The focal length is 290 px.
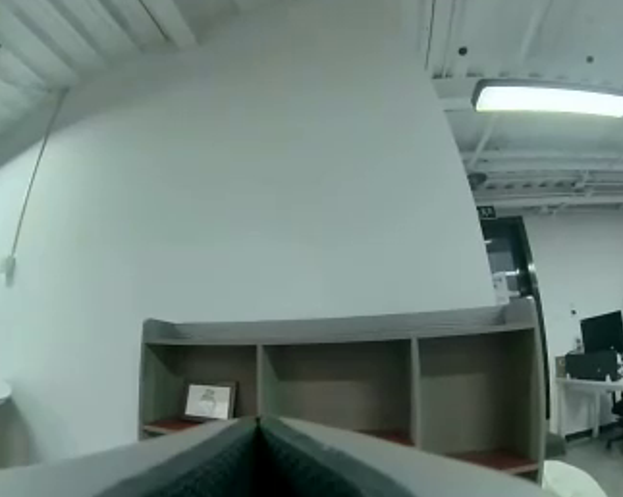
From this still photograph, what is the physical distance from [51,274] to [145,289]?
0.563 meters

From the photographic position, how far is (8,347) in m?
0.840

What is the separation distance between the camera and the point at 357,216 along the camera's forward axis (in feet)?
2.589

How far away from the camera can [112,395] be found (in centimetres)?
71.1

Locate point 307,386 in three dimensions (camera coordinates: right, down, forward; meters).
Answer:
(-0.002, 0.325, 0.644)

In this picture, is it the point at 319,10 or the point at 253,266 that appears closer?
the point at 253,266

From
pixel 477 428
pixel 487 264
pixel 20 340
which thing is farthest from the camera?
pixel 20 340

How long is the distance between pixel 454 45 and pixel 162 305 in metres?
2.024

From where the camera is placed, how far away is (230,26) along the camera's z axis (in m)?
1.238

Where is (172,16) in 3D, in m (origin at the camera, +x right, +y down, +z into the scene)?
(-0.576, -1.074, 1.047)

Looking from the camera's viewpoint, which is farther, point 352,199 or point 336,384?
point 352,199

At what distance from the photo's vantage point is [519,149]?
236.5 cm

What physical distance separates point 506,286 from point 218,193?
2.966 meters

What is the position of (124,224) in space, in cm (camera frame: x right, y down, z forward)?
(-66.7, -10.0, 91.6)

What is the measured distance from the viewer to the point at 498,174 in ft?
8.582

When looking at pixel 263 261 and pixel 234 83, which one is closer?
pixel 263 261

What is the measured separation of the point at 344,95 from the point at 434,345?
817 millimetres

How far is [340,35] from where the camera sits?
3.533ft

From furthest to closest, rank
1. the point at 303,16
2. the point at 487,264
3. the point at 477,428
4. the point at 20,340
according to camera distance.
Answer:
the point at 303,16
the point at 20,340
the point at 487,264
the point at 477,428

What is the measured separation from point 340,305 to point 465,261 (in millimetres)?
336

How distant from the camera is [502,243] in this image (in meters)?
2.895

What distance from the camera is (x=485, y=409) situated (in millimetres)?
569

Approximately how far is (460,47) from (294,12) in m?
1.011
